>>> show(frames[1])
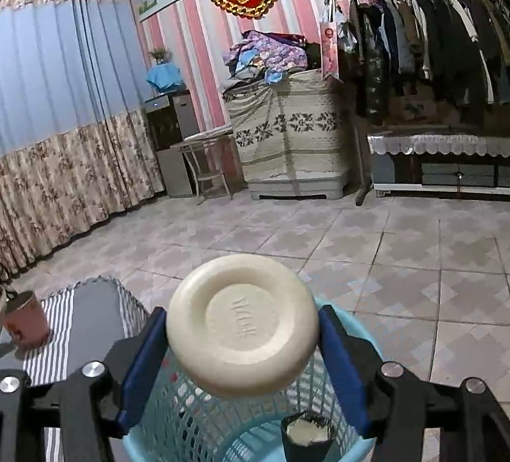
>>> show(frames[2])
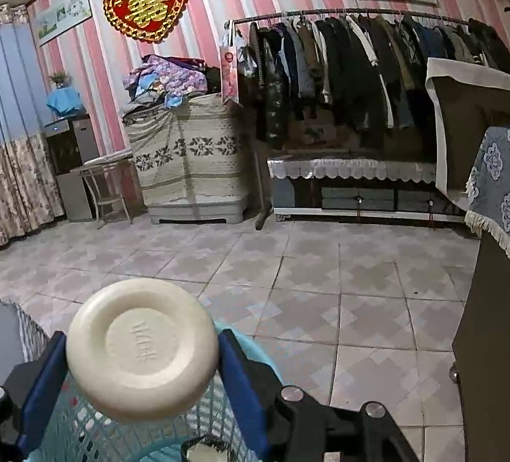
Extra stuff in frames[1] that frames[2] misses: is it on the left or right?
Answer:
left
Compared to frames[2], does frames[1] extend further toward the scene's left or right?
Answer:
left
